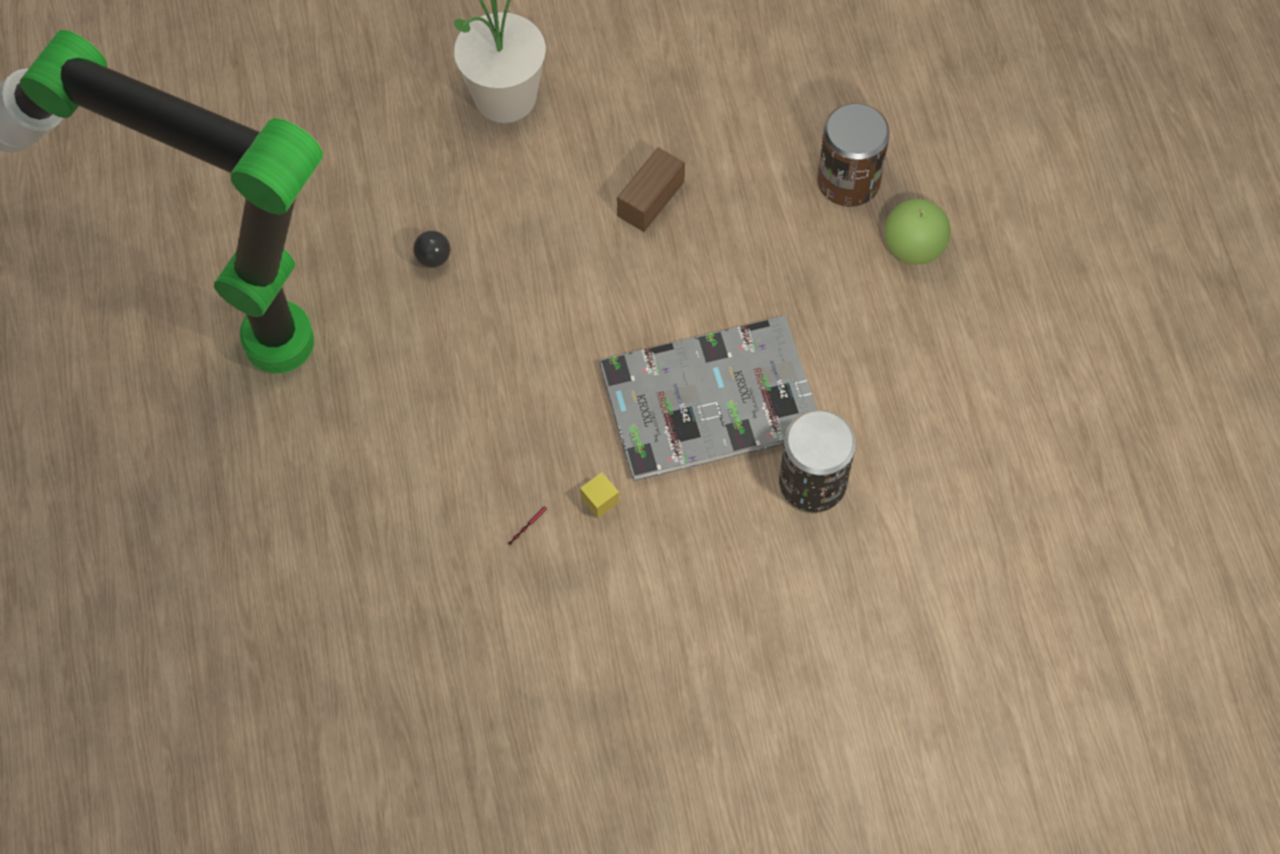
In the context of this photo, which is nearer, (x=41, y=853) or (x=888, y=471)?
(x=41, y=853)

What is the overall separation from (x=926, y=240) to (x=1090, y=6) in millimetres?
432

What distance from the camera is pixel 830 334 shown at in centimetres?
227.0

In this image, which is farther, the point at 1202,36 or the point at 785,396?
the point at 1202,36

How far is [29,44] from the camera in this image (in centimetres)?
244.5

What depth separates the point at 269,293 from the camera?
211.0 centimetres

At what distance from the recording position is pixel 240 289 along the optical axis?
208.8 centimetres

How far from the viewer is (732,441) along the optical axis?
2.200 m

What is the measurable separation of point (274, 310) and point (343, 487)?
0.205 meters

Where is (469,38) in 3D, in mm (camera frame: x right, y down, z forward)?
(-196, -448, 2330)

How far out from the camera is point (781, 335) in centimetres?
225.5

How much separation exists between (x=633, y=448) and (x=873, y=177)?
420 mm

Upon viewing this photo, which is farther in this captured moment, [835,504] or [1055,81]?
[1055,81]

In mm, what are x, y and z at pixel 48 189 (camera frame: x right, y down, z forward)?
(-690, -277, 2358)

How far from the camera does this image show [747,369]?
2.237 meters

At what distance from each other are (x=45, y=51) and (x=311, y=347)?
434mm

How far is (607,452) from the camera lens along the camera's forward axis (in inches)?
87.02

